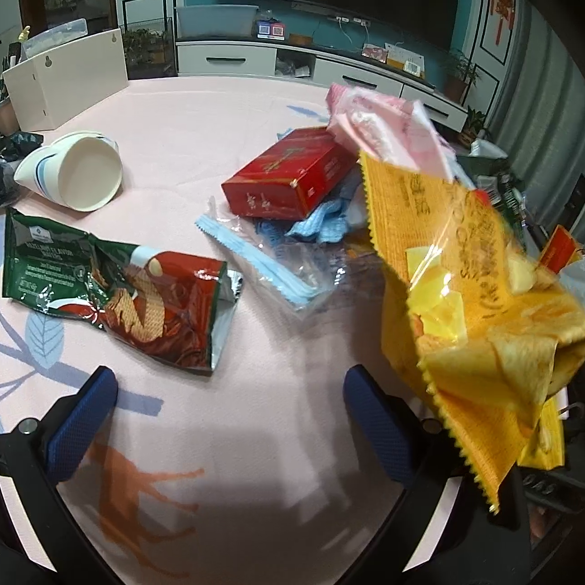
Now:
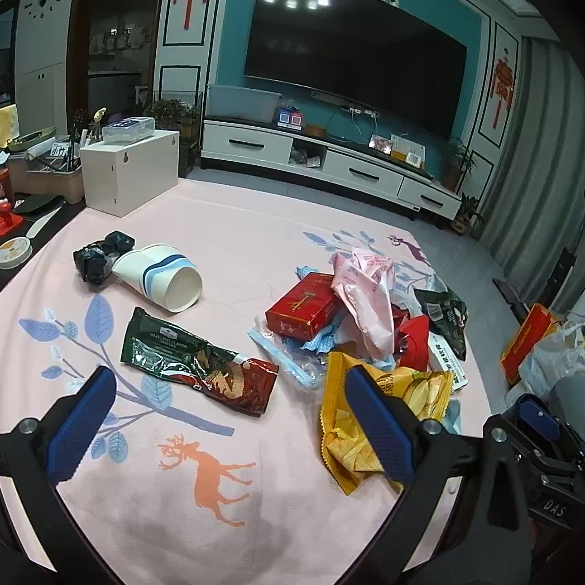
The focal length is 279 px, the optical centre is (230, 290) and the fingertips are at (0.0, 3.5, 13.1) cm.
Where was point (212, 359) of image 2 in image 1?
[105, 268]
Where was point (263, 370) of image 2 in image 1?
[190, 274]
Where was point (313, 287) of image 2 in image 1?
[300, 143]
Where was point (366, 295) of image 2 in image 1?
[392, 133]
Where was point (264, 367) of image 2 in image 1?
[193, 267]
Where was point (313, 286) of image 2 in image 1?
[300, 142]
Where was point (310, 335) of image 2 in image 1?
[301, 209]
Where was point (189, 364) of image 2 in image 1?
[83, 284]
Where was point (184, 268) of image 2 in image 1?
[79, 142]
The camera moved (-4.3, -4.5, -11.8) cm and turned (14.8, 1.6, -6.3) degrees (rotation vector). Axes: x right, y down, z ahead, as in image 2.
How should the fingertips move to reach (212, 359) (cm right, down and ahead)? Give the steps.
Same point in image 1: (105, 268)
Lens distortion: small
With the camera's turn undone = (105, 268) rotated by (-14.8, -1.6, 6.3) degrees = (94, 326)
Disparity in x = 94 − 212 = -118 px
Pixels from centre = 94 − 230 = -136 px
Depth = (focal length × move right − pixels from centre × move ahead) / disparity = (279 × (-4.3) − (-136) × (-11.8)) / (-118) = (-1199.7 − 1604.8) / (-118) = -2804.5 / (-118) = 23.8 cm
Right of the camera ≈ -1.6 cm
Down from the camera ≈ 6.0 cm
From the fingertips = (right, down, depth) − fingertips = (-1.6, 6.0, 23.8) − (0.0, 3.5, 13.1) = (-1.6, 2.5, 10.7) cm
Would the fingertips close on that exact spot? no
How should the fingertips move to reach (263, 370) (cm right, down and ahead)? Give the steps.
Same point in image 1: (190, 274)
Lens distortion: small
With the camera's turn undone = (190, 274) rotated by (-14.8, -1.6, 6.3) degrees = (179, 342)
Disparity in x = 179 − 263 = -84 px
Pixels from centre = 179 − 230 = -51 px
Depth = (focal length × move right − pixels from centre × move ahead) / disparity = (279 × (-4.3) − (-51) × (-11.8)) / (-84) = (-1199.7 − 601.8) / (-84) = -1801.5 / (-84) = 21.4 cm
Right of the camera ≈ 2.6 cm
Down from the camera ≈ 6.3 cm
From the fingertips = (right, down, depth) − fingertips = (2.6, 6.3, 21.4) − (0.0, 3.5, 13.1) = (2.6, 2.8, 8.3) cm
Would the fingertips close on that exact spot? no
